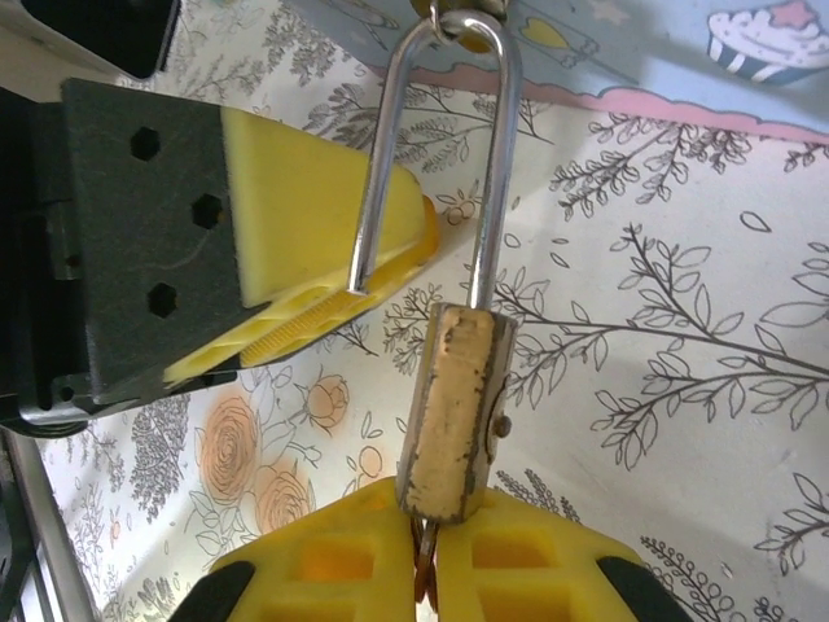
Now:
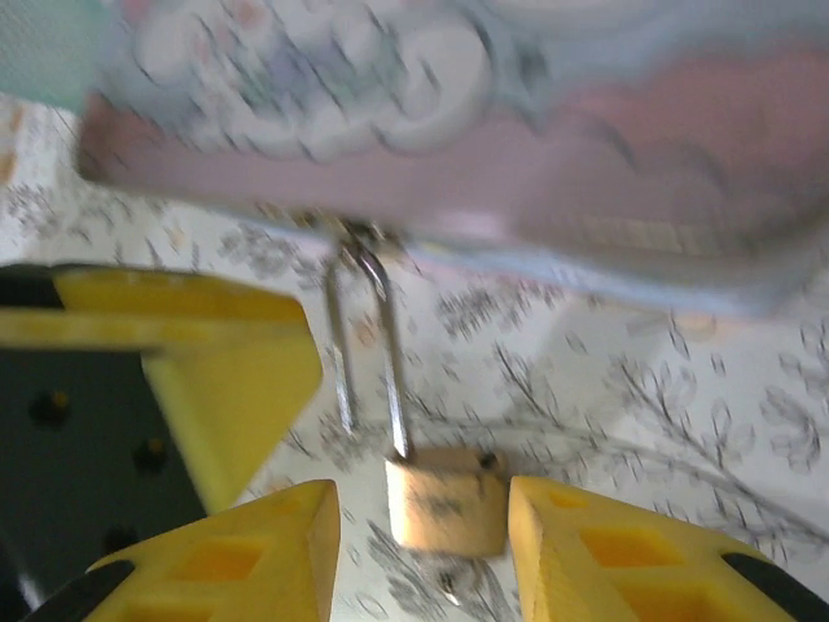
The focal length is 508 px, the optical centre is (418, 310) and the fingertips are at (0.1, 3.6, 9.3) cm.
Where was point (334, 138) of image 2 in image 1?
out of view
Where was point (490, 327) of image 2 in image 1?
[622, 201]
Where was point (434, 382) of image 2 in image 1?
[534, 270]
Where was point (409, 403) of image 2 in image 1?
[497, 295]
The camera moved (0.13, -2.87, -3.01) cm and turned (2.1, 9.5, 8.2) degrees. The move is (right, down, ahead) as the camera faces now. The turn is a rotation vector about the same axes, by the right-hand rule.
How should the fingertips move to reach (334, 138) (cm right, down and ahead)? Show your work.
Match in image 1: out of view, so can't triangulate
Depth by eye ≈ 8.6 cm
Right of the camera = (x - centre x) * depth / focal length = (334 - 418) * 8.6 / 508 = -1.4 cm
Down from the camera = (y - centre y) * depth / focal length = (138 - 310) * 8.6 / 508 = -2.9 cm
Offset = (right, down, depth) - fingertips = (-1.4, -2.9, 8.6) - (0.1, 3.6, 9.3) = (-1.5, -6.5, -0.7) cm
Between the fingers? no
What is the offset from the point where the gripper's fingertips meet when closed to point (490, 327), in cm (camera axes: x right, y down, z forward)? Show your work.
Match in image 1: (622, 201)
Lens distortion: small
With the camera's turn undone = (622, 201) rotated by (-2.1, -9.5, -8.2) degrees = (514, 204)
Shift in y = 204 - 327 = -123 px
Pixels from centre = 204 - 310 = -106 px
Depth = (focal length * move down - pixels from centre * move ahead) / shift = (508 * (-2.87) - (-106) * (-3.01)) / (-123) = (-1457.96 - 319.06) / (-123) = -1777.02 / (-123) = 14.4 cm
Right of the camera = (x - centre x) * depth / focal length = (490 - 418) * 14.4 / 508 = 2.0 cm
Down from the camera = (y - centre y) * depth / focal length = (327 - 310) * 14.4 / 508 = 0.5 cm
Offset = (right, down, depth) - fingertips = (2.0, 0.5, 14.4) - (0.1, 3.6, 9.3) = (1.9, -3.1, 5.1) cm
Between the fingers? no
